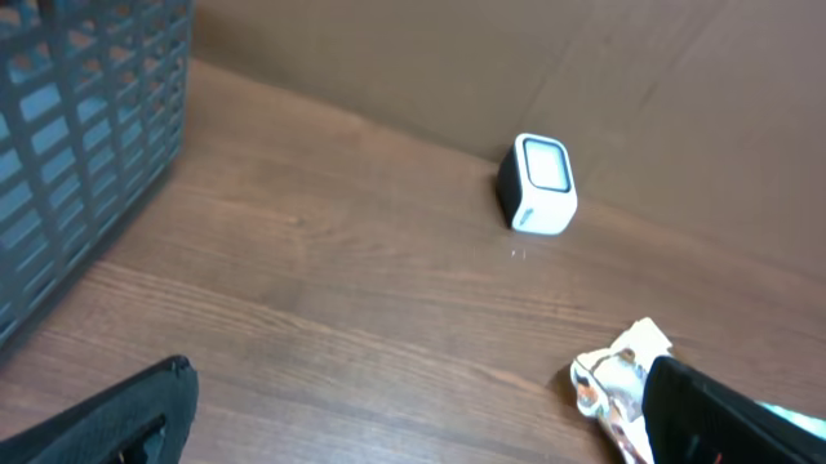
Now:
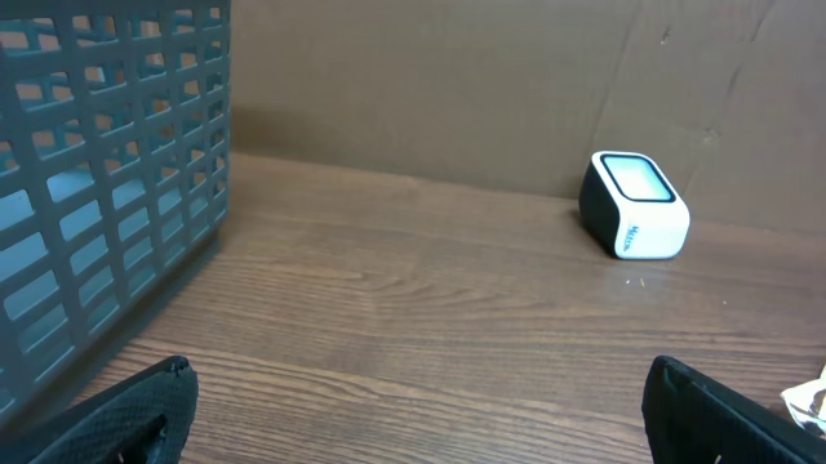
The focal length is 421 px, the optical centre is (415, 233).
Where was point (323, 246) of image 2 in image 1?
[266, 186]
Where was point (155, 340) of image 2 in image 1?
[116, 264]
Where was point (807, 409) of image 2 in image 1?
[589, 368]
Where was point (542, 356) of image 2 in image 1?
[428, 310]
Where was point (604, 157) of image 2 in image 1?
[526, 141]
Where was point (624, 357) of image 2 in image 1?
[487, 317]
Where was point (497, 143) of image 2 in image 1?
[441, 101]
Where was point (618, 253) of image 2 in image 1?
[514, 226]
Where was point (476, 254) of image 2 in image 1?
[399, 211]
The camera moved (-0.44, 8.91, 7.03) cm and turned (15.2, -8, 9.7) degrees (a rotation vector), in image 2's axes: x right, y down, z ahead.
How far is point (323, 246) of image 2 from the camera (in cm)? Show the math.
Same point in image 1: (266, 186)
Lens distortion: small
Corrected for the turn = (266, 186) rotated by (-15.2, 8, -9.7) degrees = (332, 318)
Disparity in y = 318 - 246 = 72 px
Pixels from centre = 318 - 233 = 85 px
Depth = (focal length * move down - pixels from centre * move ahead) / disparity = (421 * 8.91 - 85 * 7.03) / 72 = (3751.11 - 597.55) / 72 = 3153.56 / 72 = 43.8 cm
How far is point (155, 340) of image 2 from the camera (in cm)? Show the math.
Same point in image 1: (116, 264)
Lens distortion: small
Corrected for the turn = (116, 264) rotated by (-15.2, 8, -9.7) degrees = (198, 419)
Disparity in y = 419 - 340 = 79 px
Pixels from centre = 419 - 233 = 186 px
Depth = (focal length * move down - pixels from centre * move ahead) / disparity = (421 * 8.91 - 186 * 7.03) / 79 = (3751.11 - 1307.58) / 79 = 2443.53 / 79 = 30.9 cm
